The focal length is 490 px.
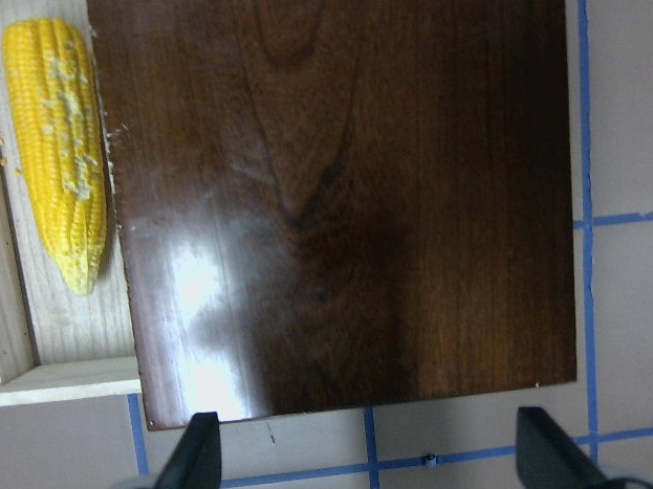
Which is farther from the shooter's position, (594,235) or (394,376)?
(594,235)

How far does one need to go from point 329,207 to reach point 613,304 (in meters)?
0.40

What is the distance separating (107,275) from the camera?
1.183 ft

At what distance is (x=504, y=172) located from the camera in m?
0.28

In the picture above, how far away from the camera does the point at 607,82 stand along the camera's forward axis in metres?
0.49

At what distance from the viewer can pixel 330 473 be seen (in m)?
0.52

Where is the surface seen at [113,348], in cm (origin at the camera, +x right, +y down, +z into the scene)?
(-16.2, 7.9, 37.0)

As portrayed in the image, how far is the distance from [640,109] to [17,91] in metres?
0.55

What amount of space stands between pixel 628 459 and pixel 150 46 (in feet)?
2.02

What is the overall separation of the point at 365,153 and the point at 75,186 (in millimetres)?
190

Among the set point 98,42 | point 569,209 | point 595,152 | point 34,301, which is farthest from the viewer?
point 595,152

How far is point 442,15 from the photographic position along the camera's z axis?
264 millimetres

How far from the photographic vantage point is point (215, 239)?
0.27 meters

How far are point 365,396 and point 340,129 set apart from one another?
15.5 centimetres

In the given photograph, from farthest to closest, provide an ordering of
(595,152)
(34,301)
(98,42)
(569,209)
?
(595,152), (34,301), (569,209), (98,42)

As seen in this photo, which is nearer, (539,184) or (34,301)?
(539,184)

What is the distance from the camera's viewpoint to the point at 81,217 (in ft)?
1.05

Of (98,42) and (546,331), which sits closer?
(98,42)

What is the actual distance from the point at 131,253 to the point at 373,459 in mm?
372

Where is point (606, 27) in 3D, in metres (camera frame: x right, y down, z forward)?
(0.277, -0.215, 0.480)

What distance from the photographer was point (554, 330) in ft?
0.94

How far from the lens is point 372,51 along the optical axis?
26.4 cm

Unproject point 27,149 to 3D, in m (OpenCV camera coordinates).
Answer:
(-0.188, -0.060, 0.306)
